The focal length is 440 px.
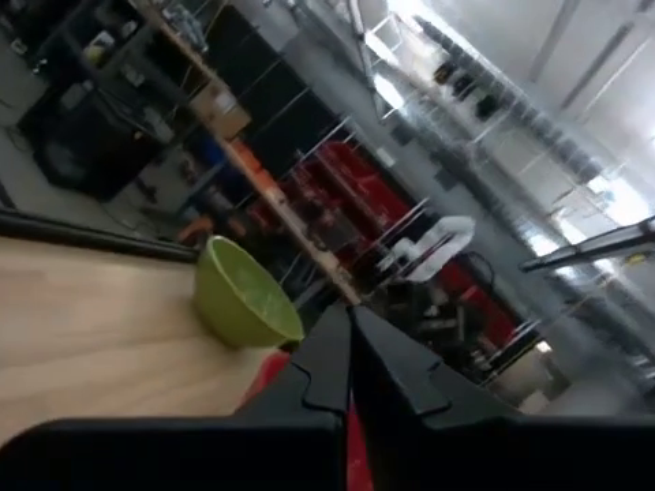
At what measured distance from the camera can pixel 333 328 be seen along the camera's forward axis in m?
0.090

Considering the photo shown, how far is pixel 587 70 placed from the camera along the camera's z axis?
314.0 cm

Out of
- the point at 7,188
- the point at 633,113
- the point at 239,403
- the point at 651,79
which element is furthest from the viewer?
the point at 633,113

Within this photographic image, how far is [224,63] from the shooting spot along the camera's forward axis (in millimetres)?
4794

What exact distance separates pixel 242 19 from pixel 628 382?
5562mm

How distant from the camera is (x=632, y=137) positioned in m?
3.181

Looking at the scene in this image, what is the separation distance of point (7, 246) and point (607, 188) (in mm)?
3910

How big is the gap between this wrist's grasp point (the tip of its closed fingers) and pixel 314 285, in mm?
3300

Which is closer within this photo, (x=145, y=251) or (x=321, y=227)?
(x=145, y=251)

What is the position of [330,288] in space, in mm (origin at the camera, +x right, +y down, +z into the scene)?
(24, 328, 3373)

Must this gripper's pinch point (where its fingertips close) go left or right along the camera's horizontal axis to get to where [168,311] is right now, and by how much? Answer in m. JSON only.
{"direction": "left", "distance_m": 0.206}

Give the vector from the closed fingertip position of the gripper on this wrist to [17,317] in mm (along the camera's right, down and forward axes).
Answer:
(-251, 36, 227)

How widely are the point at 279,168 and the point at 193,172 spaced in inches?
34.71

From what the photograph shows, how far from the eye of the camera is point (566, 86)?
11.096ft

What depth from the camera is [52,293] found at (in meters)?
0.392

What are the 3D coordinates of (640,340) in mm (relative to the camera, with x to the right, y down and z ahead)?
(2902, 881, 4133)

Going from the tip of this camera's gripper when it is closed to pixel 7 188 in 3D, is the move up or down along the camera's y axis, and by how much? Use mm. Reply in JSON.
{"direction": "up", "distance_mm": 301}

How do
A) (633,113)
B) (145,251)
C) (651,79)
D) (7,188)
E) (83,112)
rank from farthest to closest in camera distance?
1. (633,113)
2. (651,79)
3. (83,112)
4. (7,188)
5. (145,251)

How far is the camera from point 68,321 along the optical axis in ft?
1.258

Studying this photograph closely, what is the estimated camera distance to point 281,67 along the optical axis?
474.1cm

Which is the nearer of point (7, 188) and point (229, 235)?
point (7, 188)

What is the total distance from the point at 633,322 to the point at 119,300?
482.5 centimetres

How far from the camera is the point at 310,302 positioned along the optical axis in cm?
344.2

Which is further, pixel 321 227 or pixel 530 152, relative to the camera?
pixel 530 152

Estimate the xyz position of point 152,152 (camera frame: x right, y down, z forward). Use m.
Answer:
(-1.142, -0.608, 2.841)

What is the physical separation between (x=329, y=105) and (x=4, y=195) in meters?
3.230

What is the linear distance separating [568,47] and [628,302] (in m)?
2.393
